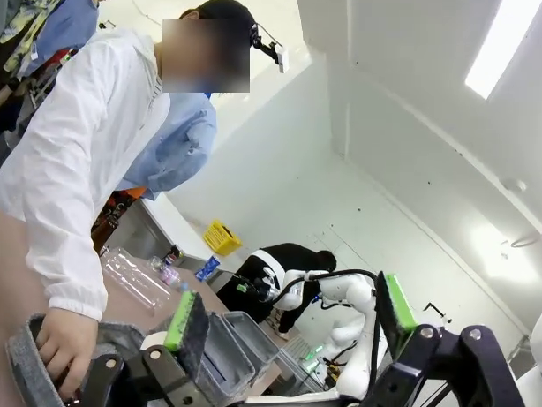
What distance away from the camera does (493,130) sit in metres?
1.557

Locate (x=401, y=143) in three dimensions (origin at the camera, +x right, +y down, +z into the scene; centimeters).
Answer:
(112.5, -52.0, 257.9)

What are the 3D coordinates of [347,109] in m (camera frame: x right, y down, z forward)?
(0.702, -0.871, 2.806)

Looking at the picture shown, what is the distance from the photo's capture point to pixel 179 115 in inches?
53.08

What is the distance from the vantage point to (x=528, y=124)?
4.186 feet

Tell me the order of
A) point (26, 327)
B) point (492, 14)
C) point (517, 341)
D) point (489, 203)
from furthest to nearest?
point (517, 341), point (489, 203), point (492, 14), point (26, 327)

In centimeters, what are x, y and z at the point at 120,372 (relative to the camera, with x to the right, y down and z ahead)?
(-4.8, 5.3, 8.3)

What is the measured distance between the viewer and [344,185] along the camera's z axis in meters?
3.796

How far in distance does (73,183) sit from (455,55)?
177.8 cm

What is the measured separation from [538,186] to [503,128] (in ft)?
1.519

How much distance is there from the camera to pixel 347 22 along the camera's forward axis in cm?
183.1

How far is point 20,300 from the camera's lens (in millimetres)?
398

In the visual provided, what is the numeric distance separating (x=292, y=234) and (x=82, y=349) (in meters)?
3.541

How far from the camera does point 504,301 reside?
294.9cm

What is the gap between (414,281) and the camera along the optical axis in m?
3.361

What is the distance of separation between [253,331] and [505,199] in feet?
6.490

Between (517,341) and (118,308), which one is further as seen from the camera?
(517,341)

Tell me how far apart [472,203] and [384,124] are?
39.91 inches

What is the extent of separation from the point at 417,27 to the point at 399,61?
356mm

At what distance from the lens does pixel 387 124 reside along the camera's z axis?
8.249 feet

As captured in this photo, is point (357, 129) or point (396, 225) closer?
point (357, 129)

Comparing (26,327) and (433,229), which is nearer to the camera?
(26,327)

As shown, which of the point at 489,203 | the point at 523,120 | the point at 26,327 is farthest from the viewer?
the point at 489,203
